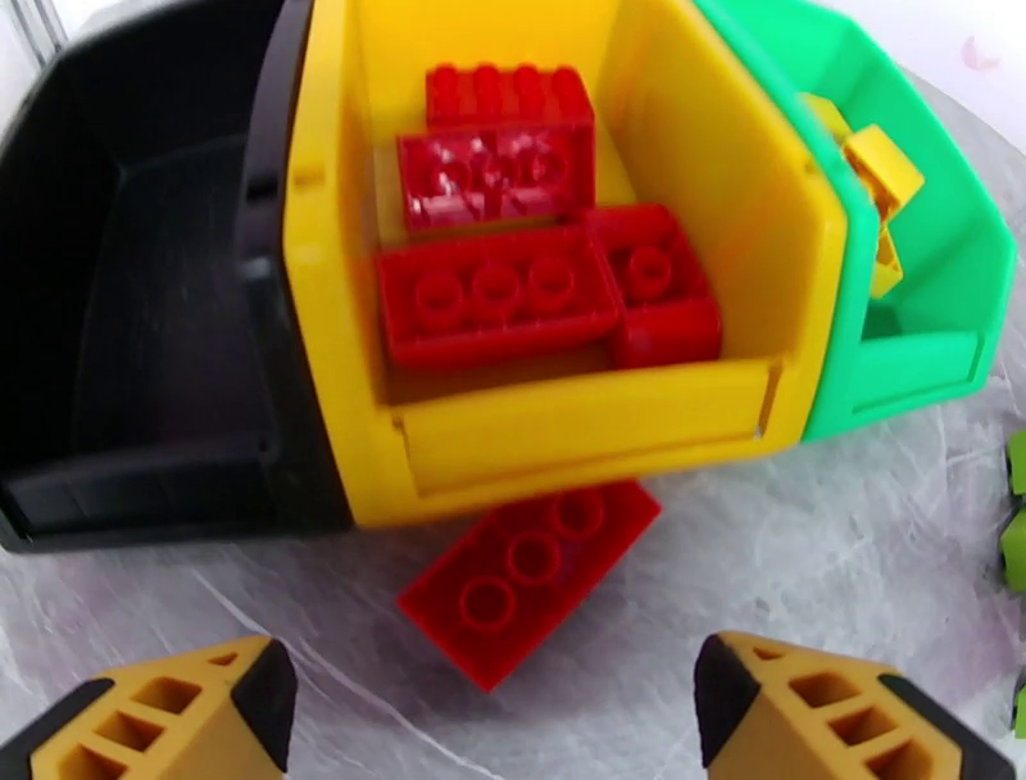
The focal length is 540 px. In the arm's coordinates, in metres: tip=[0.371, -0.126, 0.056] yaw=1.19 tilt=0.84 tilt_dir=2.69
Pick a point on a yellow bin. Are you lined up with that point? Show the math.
Yellow bin: pixel (564, 431)
Going straight down, the gripper lands at: (497, 651)
Offset right in the image: about 0.012 m
Offset up in the image: about 0.048 m
Image right, in the arm's axes = (cos(yaw), sin(yaw)) = (cos(1.19), sin(1.19)) = (0.372, 0.928)
Image up, in the arm's axes = (-sin(yaw), cos(yaw)) = (-0.928, 0.372)
Move = offset right * image right + offset up * image up = 0.012 * (0.372, 0.928) + 0.048 * (-0.928, 0.372) = (-0.040, 0.029) m
Goal = tip + move = (0.371, -0.126) + (-0.040, 0.029) = (0.331, -0.097) m
Length of the move = sqrt((-0.040)^2 + 0.029^2) = 0.049 m
Lined up (within 0.02 m)? 0.049 >= 0.02, so no
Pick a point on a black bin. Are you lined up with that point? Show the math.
Black bin: pixel (141, 322)
Going straight down, the gripper lands at: (497, 651)
Offset right in the image: about -0.127 m
Offset up in the image: about 0.094 m
Image right, in the arm's axes = (cos(yaw), sin(yaw)) = (cos(1.19), sin(1.19)) = (0.372, 0.928)
Image up, in the arm's axes = (-sin(yaw), cos(yaw)) = (-0.928, 0.372)
Move = offset right * image right + offset up * image up = -0.127 * (0.372, 0.928) + 0.094 * (-0.928, 0.372) = (-0.134, -0.083) m
Goal = tip + move = (0.371, -0.126) + (-0.134, -0.083) = (0.237, -0.209) m
Length of the move = sqrt((-0.134)^2 + (-0.083)^2) = 0.158 m
Lined up (within 0.02 m)? 0.158 >= 0.02, so no
